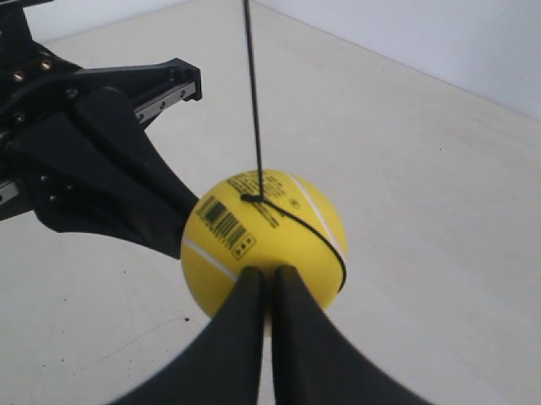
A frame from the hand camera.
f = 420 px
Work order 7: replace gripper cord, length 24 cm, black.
Looking at this photo, what's the depth of the ball at (263,245)? (Unit: millimeters) Number only.
Answer: 117
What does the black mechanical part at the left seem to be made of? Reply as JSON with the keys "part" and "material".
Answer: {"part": "black mechanical part", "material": "plastic or metal"}
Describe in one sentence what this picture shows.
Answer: A yellow ball with white lines and a dark cord attached is next to a black robotic hand or gripper, above a plain pale surface.
Does pixel (226,210) lie beyond 230 millimeters of the camera? Yes or no?
Answer: No.
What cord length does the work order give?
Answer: The work order gives a cord length of 24 cm.
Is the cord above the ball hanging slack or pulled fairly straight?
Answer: It is pulled fairly straight.
